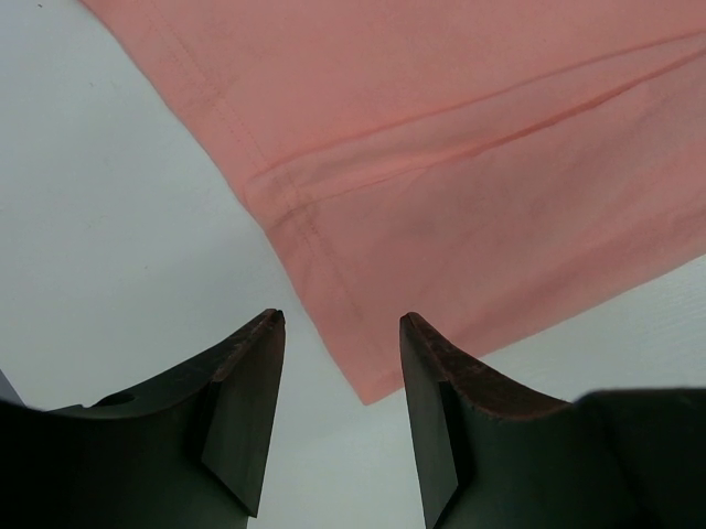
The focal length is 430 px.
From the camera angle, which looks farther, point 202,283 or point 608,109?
point 202,283

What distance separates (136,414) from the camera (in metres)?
0.06

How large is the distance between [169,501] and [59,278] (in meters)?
0.26

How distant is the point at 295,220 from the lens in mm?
219

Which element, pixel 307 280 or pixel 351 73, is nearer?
pixel 351 73

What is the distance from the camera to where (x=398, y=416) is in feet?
0.81

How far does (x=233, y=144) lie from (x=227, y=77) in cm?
3.2

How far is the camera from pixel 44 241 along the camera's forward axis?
10.39 inches

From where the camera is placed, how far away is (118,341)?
273 mm

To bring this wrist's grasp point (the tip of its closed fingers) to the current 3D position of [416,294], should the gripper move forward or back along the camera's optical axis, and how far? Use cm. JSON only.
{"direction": "forward", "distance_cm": 7.1}

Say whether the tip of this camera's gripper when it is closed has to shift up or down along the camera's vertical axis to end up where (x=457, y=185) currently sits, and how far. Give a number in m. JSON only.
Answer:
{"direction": "up", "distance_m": 0.056}

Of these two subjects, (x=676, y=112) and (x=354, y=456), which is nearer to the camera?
(x=676, y=112)

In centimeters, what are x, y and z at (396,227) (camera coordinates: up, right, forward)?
(2.1, 2.0, 21.3)

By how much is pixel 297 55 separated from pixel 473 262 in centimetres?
12.9

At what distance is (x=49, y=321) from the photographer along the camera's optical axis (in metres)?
0.28

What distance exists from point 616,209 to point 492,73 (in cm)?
8.1

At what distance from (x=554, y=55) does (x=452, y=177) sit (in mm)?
64

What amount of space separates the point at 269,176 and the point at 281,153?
0.01m

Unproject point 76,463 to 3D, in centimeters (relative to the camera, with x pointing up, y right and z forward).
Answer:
(-2.1, -3.1, 4.7)

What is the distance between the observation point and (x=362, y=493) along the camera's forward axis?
0.27 metres

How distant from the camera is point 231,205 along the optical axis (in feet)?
0.76

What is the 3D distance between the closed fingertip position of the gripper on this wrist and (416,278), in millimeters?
79

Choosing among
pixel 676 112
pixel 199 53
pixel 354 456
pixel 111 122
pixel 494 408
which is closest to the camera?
pixel 494 408

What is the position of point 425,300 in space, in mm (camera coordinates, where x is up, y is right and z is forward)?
(-15, 35, 221)

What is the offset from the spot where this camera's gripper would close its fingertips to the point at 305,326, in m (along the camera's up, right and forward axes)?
(-0.015, -0.023, 0.093)

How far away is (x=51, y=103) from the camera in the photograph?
23.6 centimetres

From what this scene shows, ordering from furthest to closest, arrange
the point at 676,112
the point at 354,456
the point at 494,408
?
1. the point at 354,456
2. the point at 676,112
3. the point at 494,408
